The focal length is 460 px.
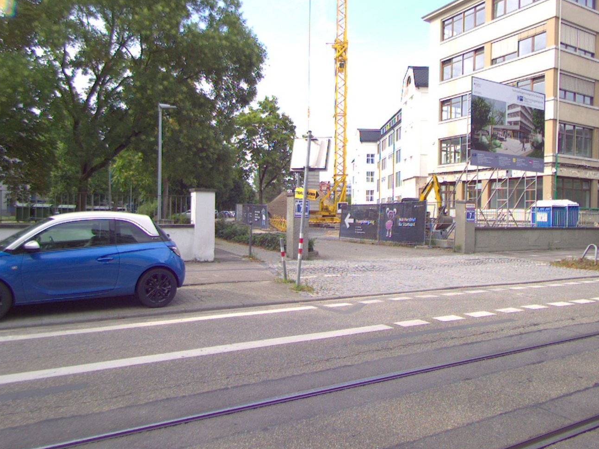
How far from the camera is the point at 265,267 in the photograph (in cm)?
1155

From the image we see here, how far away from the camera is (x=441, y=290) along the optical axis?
367 inches

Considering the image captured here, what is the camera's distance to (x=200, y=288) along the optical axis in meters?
8.78

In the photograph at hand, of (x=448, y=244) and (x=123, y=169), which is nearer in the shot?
(x=448, y=244)

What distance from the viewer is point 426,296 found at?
8363mm

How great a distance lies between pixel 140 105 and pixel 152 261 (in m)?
10.7

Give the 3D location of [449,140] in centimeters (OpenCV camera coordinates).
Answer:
(1577, -845, 4761)

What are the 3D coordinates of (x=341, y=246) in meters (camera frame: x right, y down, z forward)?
(1.68, 0.82, 18.17)

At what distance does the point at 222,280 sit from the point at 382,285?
338cm

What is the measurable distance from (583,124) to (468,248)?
27.9 m

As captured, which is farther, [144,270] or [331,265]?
[331,265]

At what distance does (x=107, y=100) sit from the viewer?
1747 cm

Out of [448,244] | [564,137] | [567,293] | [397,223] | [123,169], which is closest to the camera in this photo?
[567,293]

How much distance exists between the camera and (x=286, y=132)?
42.4 metres

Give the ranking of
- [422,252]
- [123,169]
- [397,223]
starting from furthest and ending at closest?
[123,169]
[397,223]
[422,252]

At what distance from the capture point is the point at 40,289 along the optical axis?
21.5ft

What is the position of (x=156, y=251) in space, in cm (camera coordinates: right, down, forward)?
(-230, 42, 734)

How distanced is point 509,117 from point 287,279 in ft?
49.1

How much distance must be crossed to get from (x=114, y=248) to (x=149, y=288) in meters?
0.84

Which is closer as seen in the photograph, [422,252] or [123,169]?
[422,252]

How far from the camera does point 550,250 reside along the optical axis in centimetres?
1840

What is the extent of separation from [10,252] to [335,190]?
3763cm

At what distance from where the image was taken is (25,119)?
15.3 m
